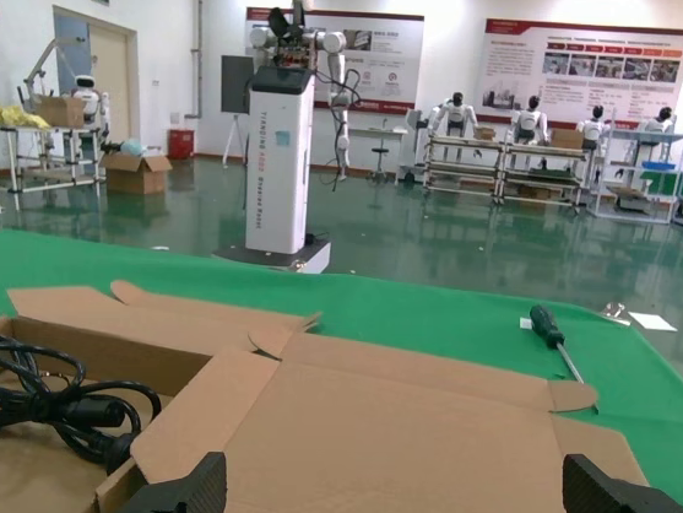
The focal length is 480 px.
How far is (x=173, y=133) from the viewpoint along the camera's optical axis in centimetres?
653.8

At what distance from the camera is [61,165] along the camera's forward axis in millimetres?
4983

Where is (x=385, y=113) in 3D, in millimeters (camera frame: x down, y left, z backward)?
(-1888, -588, -6372)

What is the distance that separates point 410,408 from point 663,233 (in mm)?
5737

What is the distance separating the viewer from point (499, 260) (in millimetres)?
3690

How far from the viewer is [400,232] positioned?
425.5 centimetres

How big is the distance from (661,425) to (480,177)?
230.27 inches

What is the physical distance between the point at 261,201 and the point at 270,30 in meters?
0.916

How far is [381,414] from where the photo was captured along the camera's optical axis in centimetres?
36.1

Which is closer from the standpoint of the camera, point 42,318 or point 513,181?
point 42,318

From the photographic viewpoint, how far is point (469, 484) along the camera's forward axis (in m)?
0.297

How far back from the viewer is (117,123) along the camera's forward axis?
596.1cm

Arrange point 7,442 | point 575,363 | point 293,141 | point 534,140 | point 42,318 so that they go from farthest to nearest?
1. point 534,140
2. point 293,141
3. point 575,363
4. point 42,318
5. point 7,442

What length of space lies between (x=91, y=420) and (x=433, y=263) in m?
3.261

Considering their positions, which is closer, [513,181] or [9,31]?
[9,31]

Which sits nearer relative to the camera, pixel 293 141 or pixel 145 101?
pixel 293 141

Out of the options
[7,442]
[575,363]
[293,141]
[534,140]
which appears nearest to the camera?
[7,442]

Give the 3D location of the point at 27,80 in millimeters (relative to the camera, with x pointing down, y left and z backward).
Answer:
(-1730, 3084, -4817)

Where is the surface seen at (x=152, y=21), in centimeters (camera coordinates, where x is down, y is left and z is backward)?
(-295.2, 237.0, -612.8)

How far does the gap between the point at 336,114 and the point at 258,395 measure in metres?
2.565

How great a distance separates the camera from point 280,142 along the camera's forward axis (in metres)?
2.486

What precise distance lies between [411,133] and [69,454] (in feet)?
20.671

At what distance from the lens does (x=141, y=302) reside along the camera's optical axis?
2.166ft
